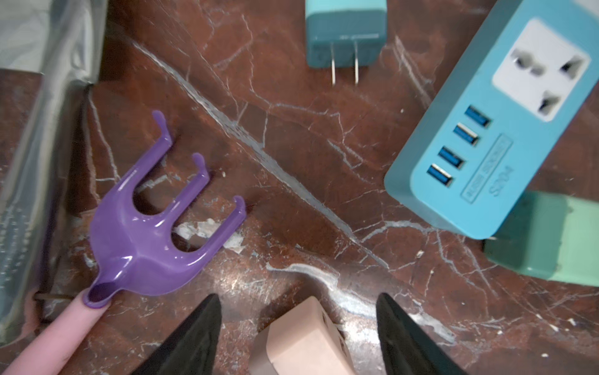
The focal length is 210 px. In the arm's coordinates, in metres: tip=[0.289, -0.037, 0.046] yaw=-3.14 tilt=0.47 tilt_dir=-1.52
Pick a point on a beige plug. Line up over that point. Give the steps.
Beige plug: pixel (301, 337)
Going straight down, the gripper lands at: (297, 272)
Gap right in the picture ≈ 0.002 m
Gap up in the picture ≈ -0.023 m
Picture right, in the arm's axes = (cos(yaw), sin(yaw)) = (cos(-3.14), sin(-3.14)) = (-1.000, -0.002)
Picture up, in the arm's axes = (-sin(yaw), cos(yaw)) = (0.002, -1.000)
Move = gap right × picture right + gap up × picture up = 0.002 × (-1.000, -0.002) + (-0.023) × (0.002, -1.000) = (-0.002, 0.023) m
Target = tip + move = (0.289, -0.037) + (-0.002, 0.023) = (0.287, -0.014) m
Length of the move = √((-0.002)² + 0.023²) = 0.023 m
Lined up to begin with (within 0.02 m)? 0.023 ≥ 0.02, so no
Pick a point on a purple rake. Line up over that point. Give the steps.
Purple rake: pixel (146, 233)
Going straight down, the gripper lands at: (297, 272)
Gap right in the picture ≈ -0.092 m
Gap up in the picture ≈ 0.024 m
Picture right, in the arm's axes = (cos(yaw), sin(yaw)) = (cos(-3.14), sin(-3.14)) = (-1.000, -0.002)
Picture up, in the arm's axes = (-sin(yaw), cos(yaw)) = (0.002, -1.000)
Move = gap right × picture right + gap up × picture up = -0.092 × (-1.000, -0.002) + 0.024 × (0.002, -1.000) = (0.092, -0.024) m
Target = tip + move = (0.289, -0.037) + (0.092, -0.024) = (0.381, -0.061) m
Length of the move = √(0.092² + (-0.024)²) = 0.095 m
Lined up to begin with (within 0.02 m)? 0.095 ≥ 0.02, so no
